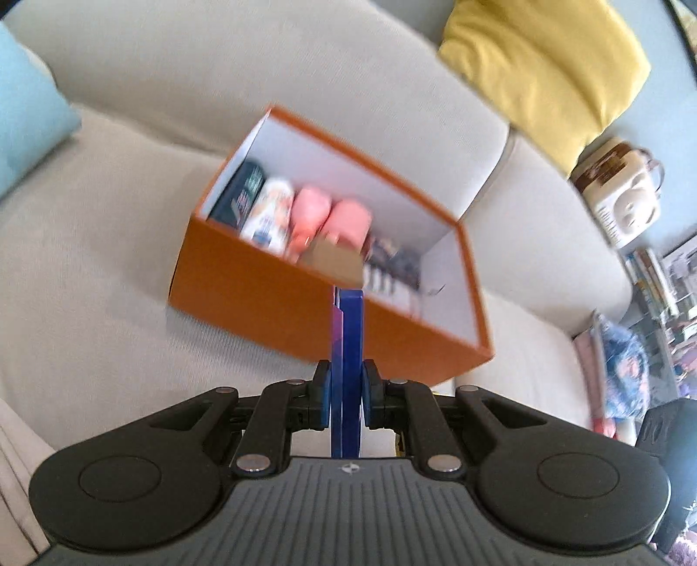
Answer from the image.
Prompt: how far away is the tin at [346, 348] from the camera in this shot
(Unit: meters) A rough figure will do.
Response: 0.13 m

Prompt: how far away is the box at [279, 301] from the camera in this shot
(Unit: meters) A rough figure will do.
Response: 0.25 m

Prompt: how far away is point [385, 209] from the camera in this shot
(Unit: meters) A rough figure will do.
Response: 0.41 m

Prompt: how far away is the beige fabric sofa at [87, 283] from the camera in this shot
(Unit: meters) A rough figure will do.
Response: 0.22 m

